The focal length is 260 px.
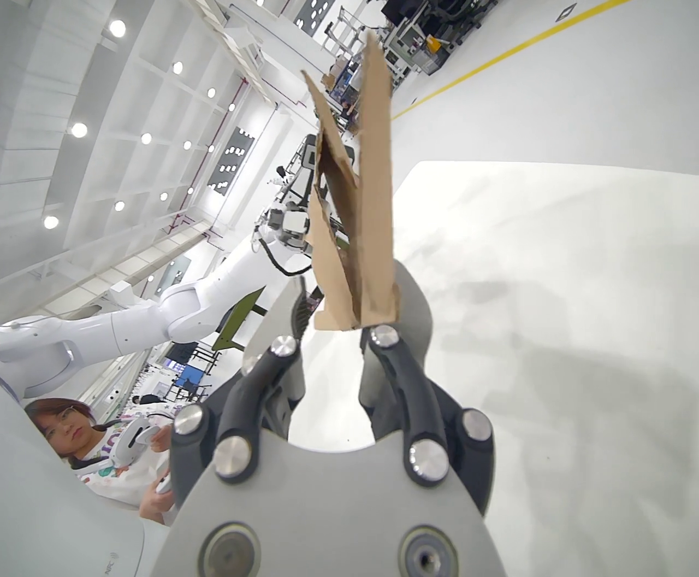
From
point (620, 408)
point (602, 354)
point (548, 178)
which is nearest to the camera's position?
point (620, 408)

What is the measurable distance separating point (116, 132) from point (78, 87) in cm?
86.9

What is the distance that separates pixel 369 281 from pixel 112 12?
5106 mm

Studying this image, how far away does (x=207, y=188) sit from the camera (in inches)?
243.31

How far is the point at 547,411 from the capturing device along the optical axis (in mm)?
168

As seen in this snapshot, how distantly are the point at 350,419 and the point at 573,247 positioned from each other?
329 mm

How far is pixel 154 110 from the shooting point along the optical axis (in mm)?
4294

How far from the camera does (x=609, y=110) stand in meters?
0.807

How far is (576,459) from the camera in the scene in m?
0.141

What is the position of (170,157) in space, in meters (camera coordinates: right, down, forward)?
(-3.735, -2.466, 5.351)

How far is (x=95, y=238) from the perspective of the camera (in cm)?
464.2

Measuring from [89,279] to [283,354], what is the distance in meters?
6.541

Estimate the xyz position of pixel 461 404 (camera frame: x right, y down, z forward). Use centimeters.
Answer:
(10.5, 11.9, 22.9)

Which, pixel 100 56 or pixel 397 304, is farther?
pixel 100 56

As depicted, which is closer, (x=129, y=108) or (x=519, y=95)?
(x=519, y=95)

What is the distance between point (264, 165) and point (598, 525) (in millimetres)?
6570

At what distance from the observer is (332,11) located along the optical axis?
463.8 centimetres

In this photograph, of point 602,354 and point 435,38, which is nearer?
point 602,354

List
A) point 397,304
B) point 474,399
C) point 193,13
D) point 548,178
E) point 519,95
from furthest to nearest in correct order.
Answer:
point 193,13 → point 519,95 → point 548,178 → point 474,399 → point 397,304

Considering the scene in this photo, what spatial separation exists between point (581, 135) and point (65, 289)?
21.500 ft

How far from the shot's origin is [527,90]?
49.60 inches

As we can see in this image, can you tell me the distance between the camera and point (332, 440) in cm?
37.1

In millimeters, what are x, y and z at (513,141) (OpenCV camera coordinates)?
(779, -611, 1168)
